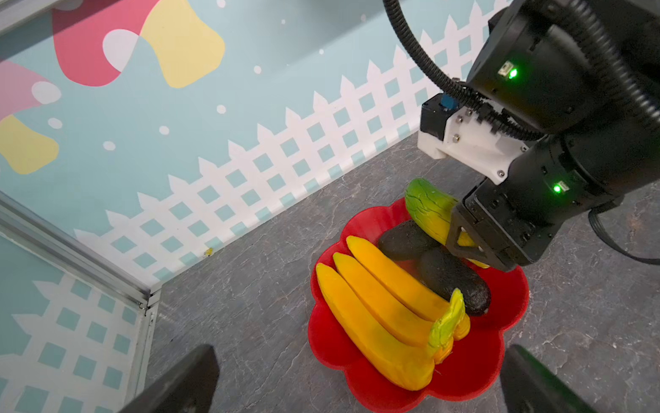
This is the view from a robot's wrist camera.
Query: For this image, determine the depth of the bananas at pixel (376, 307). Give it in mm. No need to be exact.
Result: Close to 337 millimetres.
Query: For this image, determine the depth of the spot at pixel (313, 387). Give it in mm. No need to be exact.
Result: Close to 350 millimetres.
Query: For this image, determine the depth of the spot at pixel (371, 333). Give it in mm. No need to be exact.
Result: Close to 314 millimetres.
